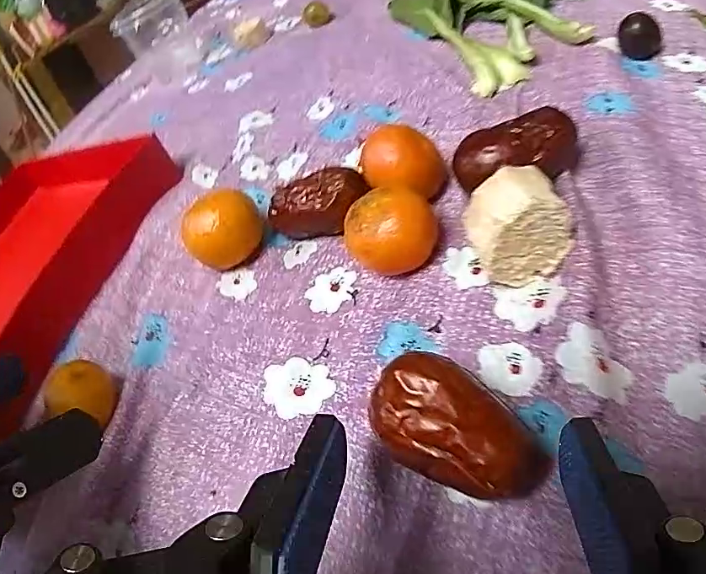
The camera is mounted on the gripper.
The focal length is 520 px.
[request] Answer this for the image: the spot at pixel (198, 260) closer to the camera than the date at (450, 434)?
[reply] no
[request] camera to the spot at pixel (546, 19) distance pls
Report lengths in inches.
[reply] 10.4
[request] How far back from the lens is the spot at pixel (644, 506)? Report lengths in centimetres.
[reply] 7.4
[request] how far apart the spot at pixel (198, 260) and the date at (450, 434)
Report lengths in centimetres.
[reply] 14.4
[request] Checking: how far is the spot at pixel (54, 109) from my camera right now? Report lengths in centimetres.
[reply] 187.5
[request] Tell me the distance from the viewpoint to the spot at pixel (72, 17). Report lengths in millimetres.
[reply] 1425
